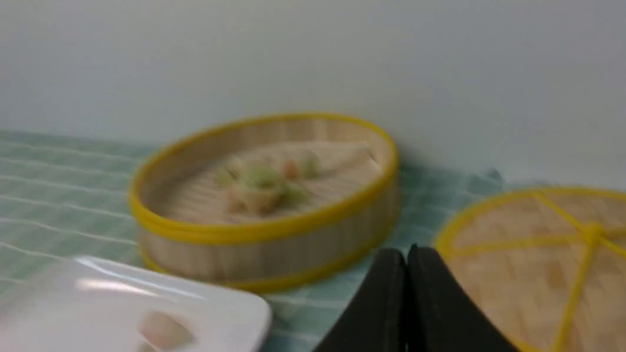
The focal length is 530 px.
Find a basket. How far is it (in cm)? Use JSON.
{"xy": [265, 248], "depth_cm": 44.2}
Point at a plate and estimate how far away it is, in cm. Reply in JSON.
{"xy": [118, 305], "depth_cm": 42.6}
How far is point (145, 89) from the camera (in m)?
0.713
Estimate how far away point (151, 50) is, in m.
0.680
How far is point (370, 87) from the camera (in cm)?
61.8
